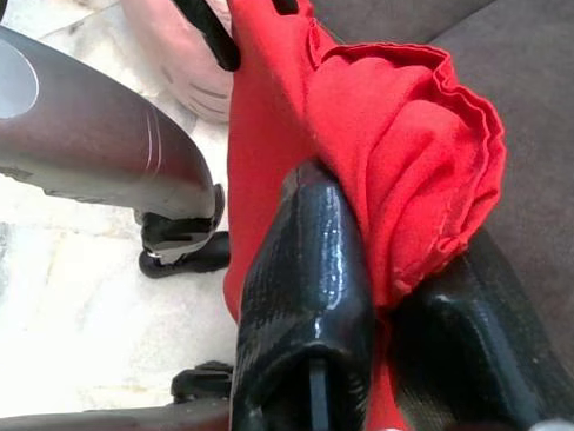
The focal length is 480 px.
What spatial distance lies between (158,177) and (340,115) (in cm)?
32.8

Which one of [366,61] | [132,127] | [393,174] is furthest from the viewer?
[132,127]

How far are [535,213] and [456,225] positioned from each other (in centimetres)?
45.4

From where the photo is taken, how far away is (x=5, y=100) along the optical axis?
26.8cm

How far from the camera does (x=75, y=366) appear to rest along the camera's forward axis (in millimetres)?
813

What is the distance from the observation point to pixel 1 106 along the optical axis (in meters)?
0.266

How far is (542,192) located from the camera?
0.457 m

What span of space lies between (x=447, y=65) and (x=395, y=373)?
0.051 meters

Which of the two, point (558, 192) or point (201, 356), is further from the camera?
point (201, 356)

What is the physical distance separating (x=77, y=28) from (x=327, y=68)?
1.015 m

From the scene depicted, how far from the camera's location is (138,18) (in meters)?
0.770

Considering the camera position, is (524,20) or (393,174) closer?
(393,174)

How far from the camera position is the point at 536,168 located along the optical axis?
464mm

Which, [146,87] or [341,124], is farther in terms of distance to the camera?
[146,87]

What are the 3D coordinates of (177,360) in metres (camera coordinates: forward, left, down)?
(0.804, 0.181, 0.240)

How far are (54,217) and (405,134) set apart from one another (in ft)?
3.136

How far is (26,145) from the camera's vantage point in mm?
281

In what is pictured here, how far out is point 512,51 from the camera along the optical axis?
515mm

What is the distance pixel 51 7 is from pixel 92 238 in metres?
0.484

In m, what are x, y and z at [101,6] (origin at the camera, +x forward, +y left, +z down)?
(0.954, 0.370, -0.418)

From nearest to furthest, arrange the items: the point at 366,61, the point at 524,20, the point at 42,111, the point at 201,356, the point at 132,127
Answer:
the point at 366,61
the point at 42,111
the point at 132,127
the point at 524,20
the point at 201,356

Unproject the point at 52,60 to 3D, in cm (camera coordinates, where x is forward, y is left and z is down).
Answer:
(29.8, 14.5, -9.6)

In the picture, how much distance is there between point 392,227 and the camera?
0.061 metres
